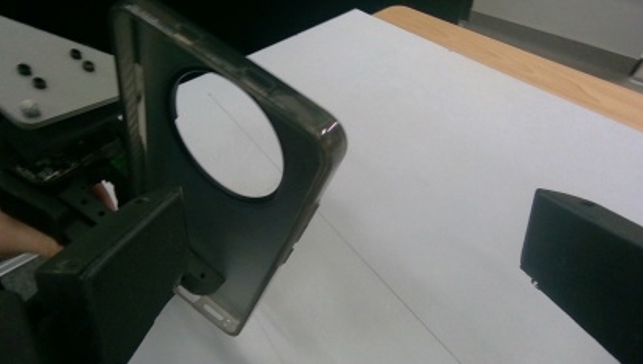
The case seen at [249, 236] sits 0.157 m from the camera.
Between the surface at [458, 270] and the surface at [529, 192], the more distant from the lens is the surface at [529, 192].
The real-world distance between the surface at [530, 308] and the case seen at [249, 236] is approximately 0.206 m.
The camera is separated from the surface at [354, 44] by 0.502 m.
